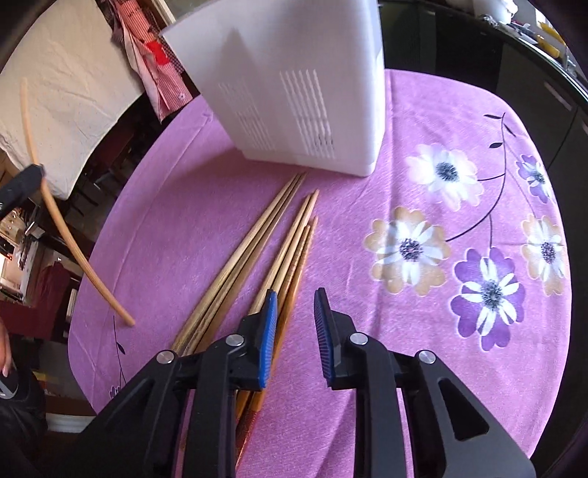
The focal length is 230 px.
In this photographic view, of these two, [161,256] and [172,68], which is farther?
[172,68]

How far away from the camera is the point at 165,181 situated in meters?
0.258

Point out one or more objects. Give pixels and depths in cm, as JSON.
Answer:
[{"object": "holder", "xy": [305, 96], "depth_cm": 11.9}]

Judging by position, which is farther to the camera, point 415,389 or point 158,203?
point 158,203

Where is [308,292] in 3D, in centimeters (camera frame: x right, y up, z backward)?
(1.1, -3.3, -14.8)

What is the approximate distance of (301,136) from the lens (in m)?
0.158

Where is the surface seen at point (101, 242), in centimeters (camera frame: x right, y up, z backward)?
(-29.4, 0.0, -25.8)

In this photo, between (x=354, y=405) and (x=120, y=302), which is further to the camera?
(x=120, y=302)

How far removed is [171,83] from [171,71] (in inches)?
2.66

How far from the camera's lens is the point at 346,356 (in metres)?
0.074

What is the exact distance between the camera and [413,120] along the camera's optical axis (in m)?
0.190

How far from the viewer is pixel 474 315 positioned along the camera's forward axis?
10.7 cm

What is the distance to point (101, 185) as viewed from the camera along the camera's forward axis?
61.26 inches

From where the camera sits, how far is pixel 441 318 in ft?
0.377

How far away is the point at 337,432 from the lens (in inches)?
4.01

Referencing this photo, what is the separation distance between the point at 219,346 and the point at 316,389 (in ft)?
0.263

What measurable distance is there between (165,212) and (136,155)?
2.332 m

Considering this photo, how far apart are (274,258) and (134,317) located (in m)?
0.162
